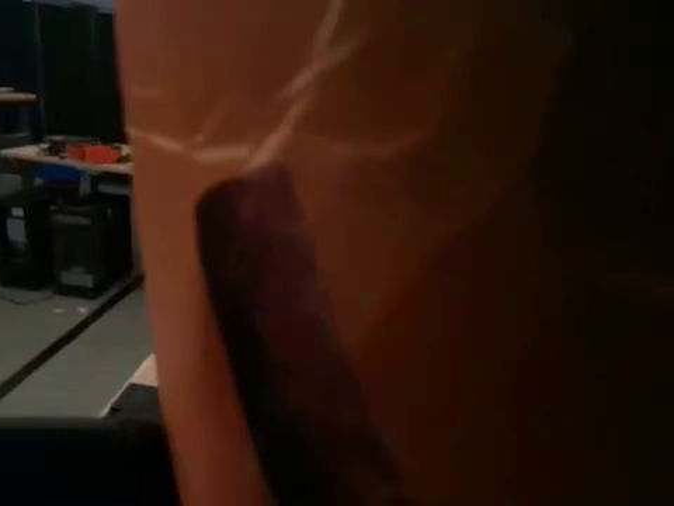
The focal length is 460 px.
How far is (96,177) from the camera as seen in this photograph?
312.1cm

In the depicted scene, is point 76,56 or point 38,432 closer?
point 38,432

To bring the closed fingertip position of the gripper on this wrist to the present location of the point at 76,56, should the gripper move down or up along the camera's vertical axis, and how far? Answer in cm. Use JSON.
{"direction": "up", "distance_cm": 156.0}

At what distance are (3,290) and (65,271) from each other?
1.404ft

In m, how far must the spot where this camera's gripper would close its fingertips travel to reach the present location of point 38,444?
0.08

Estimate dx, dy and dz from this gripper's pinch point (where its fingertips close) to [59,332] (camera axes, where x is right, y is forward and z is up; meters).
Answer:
(-1.498, 2.317, -0.406)

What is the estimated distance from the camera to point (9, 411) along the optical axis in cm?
186.9

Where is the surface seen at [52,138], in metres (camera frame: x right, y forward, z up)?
(-1.925, 3.074, 0.774)

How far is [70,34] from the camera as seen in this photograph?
3.55 metres

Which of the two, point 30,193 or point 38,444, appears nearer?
point 38,444

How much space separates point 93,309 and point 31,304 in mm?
370

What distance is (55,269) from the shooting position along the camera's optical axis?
2.74 metres

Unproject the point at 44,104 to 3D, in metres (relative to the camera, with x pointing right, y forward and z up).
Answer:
(-2.322, 3.601, 1.175)

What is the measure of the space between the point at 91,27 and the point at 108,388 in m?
2.95

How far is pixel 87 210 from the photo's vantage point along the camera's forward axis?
273.1 cm

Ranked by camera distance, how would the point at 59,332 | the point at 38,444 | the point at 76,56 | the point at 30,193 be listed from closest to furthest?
the point at 38,444 < the point at 59,332 < the point at 30,193 < the point at 76,56

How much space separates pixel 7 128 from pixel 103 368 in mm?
2558

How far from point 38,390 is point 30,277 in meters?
1.04

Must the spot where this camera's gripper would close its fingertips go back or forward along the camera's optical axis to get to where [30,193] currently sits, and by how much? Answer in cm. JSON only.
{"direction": "forward", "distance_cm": 276.4}

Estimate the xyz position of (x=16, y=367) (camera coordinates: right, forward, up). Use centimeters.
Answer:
(-151.6, 213.2, -54.1)

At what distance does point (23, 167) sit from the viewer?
9.419 ft

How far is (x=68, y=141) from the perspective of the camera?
2.98m

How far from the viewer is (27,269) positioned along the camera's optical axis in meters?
2.75

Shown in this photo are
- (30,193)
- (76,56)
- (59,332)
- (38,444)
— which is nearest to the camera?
(38,444)

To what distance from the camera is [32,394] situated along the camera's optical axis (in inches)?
77.62

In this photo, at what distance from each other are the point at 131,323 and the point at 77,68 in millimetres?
2285
